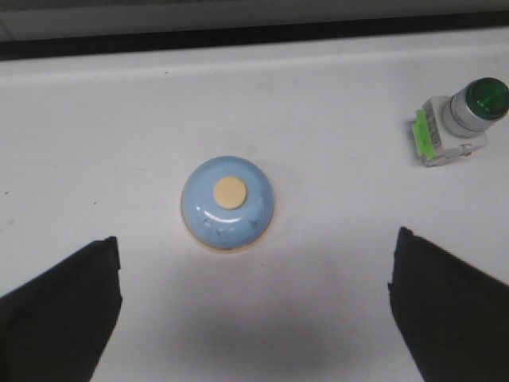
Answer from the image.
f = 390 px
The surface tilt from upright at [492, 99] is 78°.
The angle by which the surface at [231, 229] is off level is 30°.
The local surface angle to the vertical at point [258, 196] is 65°.
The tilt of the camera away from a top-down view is 15°.
